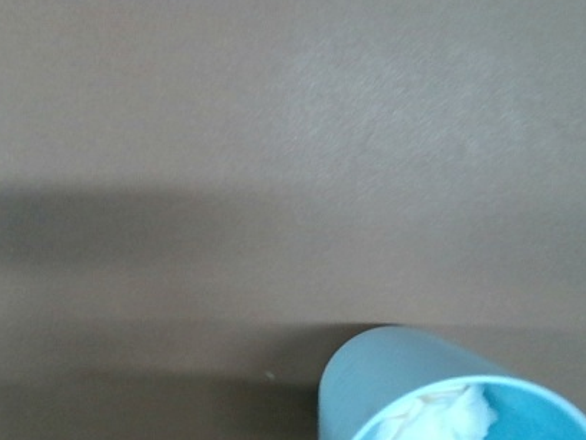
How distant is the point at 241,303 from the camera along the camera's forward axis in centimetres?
21.1

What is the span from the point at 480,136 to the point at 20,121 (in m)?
0.169

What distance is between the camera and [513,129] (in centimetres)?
21.4

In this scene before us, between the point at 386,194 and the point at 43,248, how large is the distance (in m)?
0.131

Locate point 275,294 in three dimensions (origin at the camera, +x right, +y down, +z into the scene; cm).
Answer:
(-0.7, 2.9, 21.1)

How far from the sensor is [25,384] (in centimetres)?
20.6

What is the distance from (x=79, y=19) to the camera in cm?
19.5

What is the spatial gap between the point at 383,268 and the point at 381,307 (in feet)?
0.050

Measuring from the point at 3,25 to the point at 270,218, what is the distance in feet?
0.390

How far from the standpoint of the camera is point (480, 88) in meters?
0.211

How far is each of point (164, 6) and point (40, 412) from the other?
0.531ft

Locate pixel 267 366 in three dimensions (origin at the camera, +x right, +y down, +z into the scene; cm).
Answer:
(-1.0, 5.7, 21.4)

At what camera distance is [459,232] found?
0.216 m

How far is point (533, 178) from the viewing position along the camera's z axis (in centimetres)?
21.6

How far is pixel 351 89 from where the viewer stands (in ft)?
0.679

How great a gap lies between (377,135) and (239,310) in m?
0.083

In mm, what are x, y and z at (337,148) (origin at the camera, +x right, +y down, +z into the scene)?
(16, -26, 208)

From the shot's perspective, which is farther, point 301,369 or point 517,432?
point 301,369

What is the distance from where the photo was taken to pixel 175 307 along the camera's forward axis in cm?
20.8
